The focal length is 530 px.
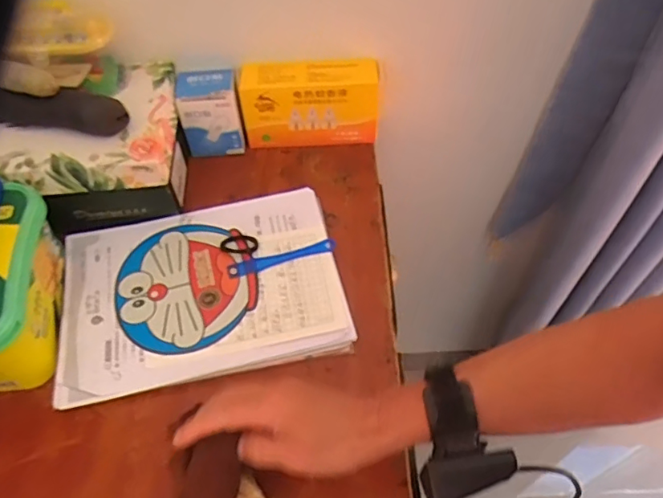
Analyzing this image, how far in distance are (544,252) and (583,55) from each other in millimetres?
581

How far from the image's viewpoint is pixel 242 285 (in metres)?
0.590

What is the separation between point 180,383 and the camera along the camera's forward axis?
53.2 centimetres

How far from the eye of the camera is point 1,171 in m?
0.567

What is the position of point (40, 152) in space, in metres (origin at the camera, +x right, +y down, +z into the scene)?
(-0.317, -0.105, 0.576)

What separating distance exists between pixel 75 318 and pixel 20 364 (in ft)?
0.248

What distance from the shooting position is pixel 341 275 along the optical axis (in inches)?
23.68

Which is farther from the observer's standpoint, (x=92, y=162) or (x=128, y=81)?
(x=128, y=81)

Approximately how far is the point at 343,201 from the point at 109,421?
14.15 inches

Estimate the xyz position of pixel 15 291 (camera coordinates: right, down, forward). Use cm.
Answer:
(-29.1, 3.9, 48.7)

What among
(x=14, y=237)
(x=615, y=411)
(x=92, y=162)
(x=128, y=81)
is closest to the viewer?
(x=615, y=411)

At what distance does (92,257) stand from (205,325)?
0.169 metres

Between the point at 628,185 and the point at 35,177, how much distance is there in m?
0.722

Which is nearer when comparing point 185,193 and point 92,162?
point 92,162

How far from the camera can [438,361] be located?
4.561ft

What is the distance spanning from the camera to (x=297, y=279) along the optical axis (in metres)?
0.592

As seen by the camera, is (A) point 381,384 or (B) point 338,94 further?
(B) point 338,94

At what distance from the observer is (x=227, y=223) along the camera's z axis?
0.634m

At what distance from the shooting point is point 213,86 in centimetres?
65.6

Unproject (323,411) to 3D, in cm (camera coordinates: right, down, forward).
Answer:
(-0.6, 12.4, 40.4)

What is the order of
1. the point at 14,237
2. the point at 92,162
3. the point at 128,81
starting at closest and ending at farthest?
the point at 14,237
the point at 92,162
the point at 128,81

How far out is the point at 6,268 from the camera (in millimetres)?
493
